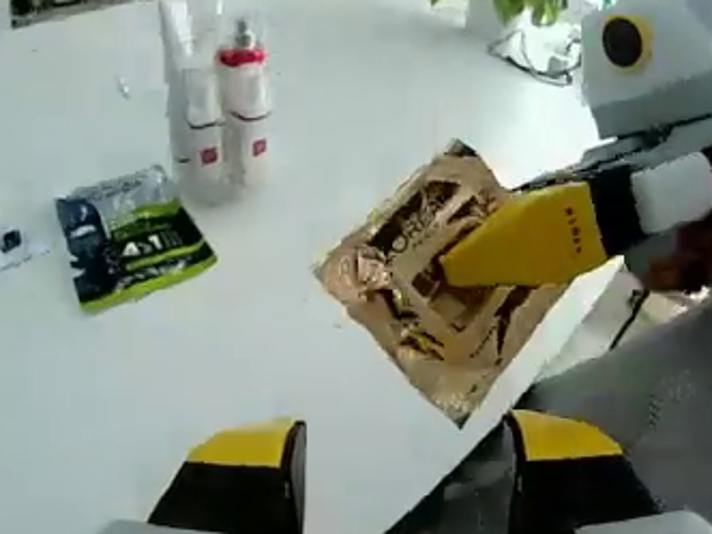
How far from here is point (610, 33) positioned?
155 mm

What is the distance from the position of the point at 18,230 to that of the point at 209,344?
21.7cm

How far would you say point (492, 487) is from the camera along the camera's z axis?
0.246 m

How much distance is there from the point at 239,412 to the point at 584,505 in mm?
228

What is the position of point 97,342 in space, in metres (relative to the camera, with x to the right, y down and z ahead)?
(-0.177, 0.055, 0.272)

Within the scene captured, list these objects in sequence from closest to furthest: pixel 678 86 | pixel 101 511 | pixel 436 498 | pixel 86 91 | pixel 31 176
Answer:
pixel 678 86, pixel 101 511, pixel 436 498, pixel 31 176, pixel 86 91

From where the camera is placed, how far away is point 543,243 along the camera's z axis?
120 mm

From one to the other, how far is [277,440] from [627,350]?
239mm

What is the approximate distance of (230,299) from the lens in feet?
1.057

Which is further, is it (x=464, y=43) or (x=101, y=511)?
(x=464, y=43)

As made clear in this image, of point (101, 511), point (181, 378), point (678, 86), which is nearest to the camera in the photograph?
point (678, 86)

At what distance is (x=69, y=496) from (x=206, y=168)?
0.919 ft

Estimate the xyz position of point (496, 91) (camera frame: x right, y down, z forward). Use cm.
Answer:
(24.7, -30.8, 73.0)

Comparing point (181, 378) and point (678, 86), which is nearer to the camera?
point (678, 86)

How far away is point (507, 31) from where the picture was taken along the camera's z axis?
93.9cm

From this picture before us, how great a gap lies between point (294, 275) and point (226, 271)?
54 millimetres

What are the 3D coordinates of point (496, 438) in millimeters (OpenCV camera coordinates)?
(90, 116, 275)

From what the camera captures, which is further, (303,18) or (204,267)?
(303,18)

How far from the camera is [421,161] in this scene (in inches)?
19.81

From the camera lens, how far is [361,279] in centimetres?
12.0

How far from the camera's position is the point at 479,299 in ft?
0.418

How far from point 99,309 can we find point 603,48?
34.5 cm

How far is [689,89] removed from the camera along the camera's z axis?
13.5cm
